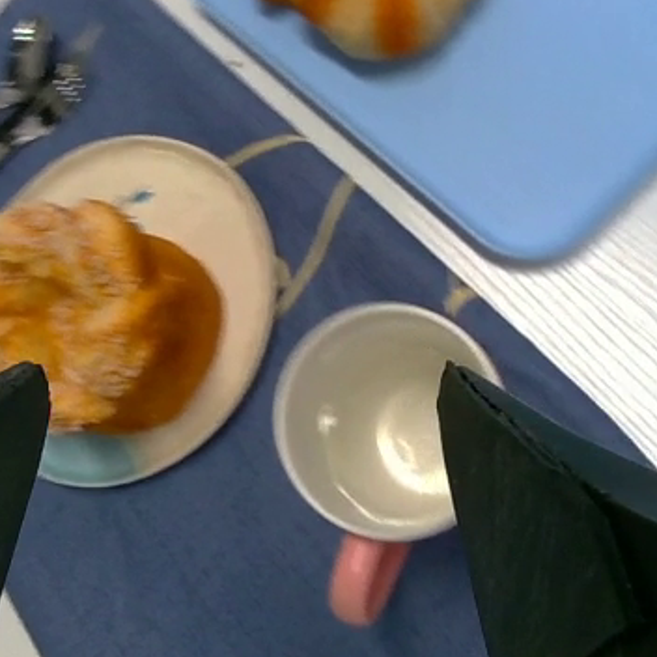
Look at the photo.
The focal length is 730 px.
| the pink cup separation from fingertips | 14.4 centimetres |
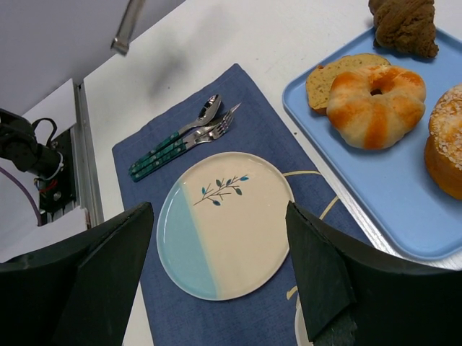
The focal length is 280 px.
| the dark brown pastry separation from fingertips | 38.0 centimetres |
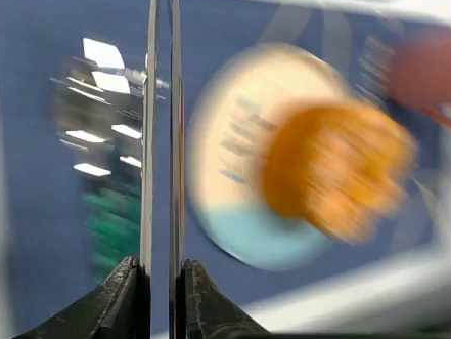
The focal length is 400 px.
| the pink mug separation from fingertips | 37.8 centimetres |
